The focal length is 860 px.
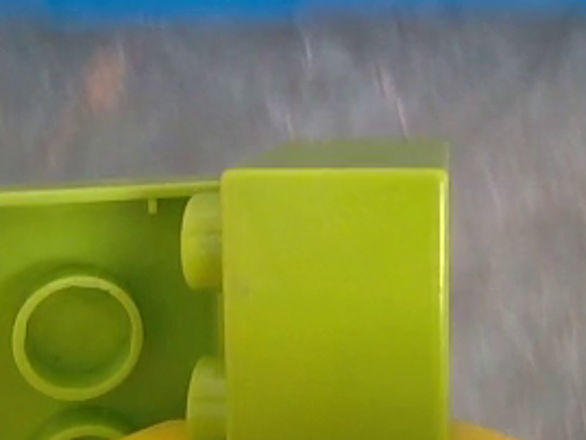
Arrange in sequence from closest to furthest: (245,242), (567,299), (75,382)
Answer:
(245,242) < (75,382) < (567,299)

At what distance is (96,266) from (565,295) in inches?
7.10

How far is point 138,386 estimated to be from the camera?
0.103 meters

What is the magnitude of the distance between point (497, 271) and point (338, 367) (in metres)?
0.182

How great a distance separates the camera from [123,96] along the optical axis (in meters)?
0.254

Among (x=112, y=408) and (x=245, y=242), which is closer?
(x=245, y=242)

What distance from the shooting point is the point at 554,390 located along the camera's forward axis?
0.799ft

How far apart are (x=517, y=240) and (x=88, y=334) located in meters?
0.175

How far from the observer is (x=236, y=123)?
0.835ft

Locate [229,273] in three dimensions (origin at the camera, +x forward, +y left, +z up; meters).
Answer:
(0.077, 0.006, -0.005)

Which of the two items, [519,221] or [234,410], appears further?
[519,221]

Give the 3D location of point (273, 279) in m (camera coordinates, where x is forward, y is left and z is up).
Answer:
(0.076, 0.002, -0.005)

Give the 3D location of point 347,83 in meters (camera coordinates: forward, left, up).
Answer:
(0.259, -0.017, 0.042)

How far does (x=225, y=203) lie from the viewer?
0.252 feet

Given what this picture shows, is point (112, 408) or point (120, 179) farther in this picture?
point (120, 179)

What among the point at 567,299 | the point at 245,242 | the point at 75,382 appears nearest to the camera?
the point at 245,242

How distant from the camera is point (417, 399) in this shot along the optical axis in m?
0.076

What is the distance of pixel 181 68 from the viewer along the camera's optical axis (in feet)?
0.843

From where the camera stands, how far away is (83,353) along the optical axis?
0.103 meters

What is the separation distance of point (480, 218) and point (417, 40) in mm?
59

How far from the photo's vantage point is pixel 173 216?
0.100 m

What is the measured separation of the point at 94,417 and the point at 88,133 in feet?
0.529

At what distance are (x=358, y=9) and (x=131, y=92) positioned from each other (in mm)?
75
